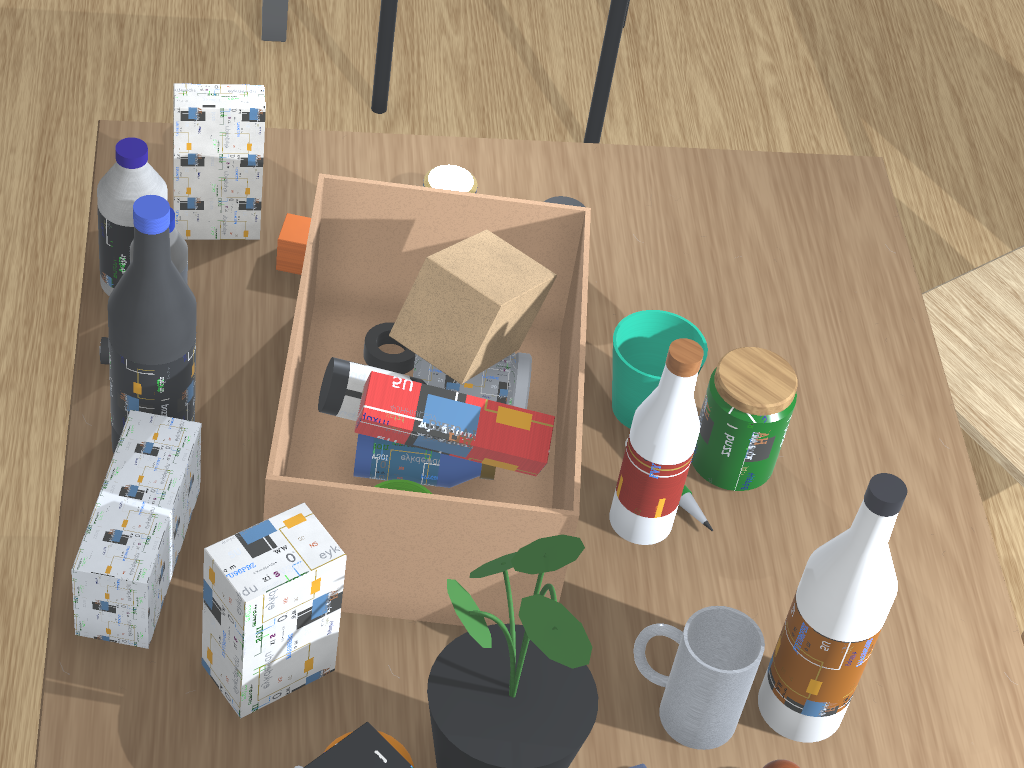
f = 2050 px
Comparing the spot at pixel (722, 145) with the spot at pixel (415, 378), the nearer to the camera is the spot at pixel (415, 378).
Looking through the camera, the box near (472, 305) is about 181 cm away.
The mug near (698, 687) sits 170 cm from the camera.
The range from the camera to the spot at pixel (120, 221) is 195 cm.
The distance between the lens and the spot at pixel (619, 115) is 369 cm.
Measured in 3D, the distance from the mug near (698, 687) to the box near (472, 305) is 39 cm.
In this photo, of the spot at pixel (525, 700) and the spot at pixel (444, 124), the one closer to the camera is the spot at pixel (525, 700).
